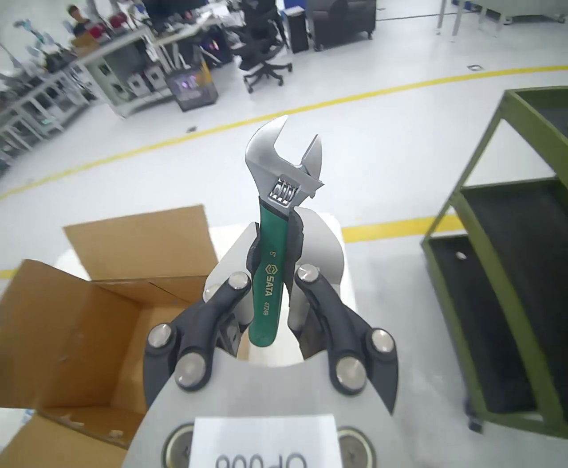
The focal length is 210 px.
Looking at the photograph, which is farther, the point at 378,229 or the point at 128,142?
the point at 128,142

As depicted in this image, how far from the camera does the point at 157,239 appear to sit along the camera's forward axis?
34.6cm

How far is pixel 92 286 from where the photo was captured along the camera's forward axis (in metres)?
0.42

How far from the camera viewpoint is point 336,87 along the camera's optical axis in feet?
7.22

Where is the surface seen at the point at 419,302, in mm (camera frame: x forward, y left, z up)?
(934, -653, -346)

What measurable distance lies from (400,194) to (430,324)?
2.512 ft

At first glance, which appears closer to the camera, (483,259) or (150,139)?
(483,259)

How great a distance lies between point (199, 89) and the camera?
255.0 centimetres

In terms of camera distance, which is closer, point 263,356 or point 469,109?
point 263,356

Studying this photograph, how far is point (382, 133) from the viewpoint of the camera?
1.67m

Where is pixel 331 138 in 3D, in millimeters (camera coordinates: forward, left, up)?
(1769, -462, 741)

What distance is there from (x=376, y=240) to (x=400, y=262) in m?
0.17

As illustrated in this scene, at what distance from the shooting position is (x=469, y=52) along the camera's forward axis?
6.824 feet

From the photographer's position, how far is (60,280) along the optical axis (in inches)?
14.66

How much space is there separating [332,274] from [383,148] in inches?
69.96

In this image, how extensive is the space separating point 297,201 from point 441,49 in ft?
11.52

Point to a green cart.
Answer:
[511,266]

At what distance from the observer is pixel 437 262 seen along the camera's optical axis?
0.85 metres
